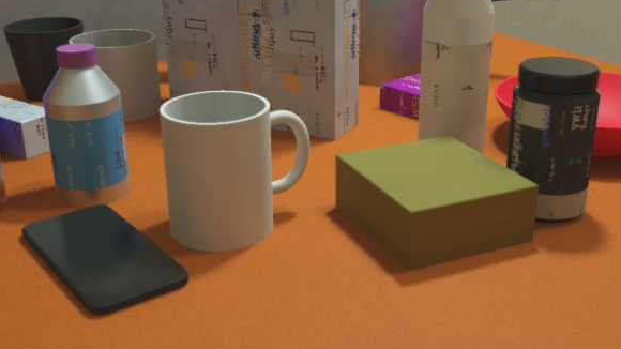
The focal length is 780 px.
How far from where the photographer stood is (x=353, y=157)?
605 mm

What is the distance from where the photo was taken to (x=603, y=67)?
1.00 meters

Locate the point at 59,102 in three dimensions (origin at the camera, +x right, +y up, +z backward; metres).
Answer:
(-0.194, 0.056, -0.601)

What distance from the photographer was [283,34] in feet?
2.48

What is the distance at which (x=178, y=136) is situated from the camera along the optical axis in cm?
53.5

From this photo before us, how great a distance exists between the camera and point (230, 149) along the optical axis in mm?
534

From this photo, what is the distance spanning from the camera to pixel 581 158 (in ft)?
1.89

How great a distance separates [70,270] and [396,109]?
429 millimetres

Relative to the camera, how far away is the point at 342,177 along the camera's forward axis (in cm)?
60.9

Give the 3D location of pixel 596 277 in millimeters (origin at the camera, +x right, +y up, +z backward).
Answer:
(192, -69, -523)

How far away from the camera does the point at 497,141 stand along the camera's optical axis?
762 millimetres

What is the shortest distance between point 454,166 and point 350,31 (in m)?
0.23

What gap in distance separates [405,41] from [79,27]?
1.230ft

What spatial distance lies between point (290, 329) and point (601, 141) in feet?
1.16

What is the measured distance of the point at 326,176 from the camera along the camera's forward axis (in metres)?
0.69

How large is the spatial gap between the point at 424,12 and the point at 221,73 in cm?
24.1

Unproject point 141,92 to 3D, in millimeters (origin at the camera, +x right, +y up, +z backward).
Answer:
(-180, 87, -828)
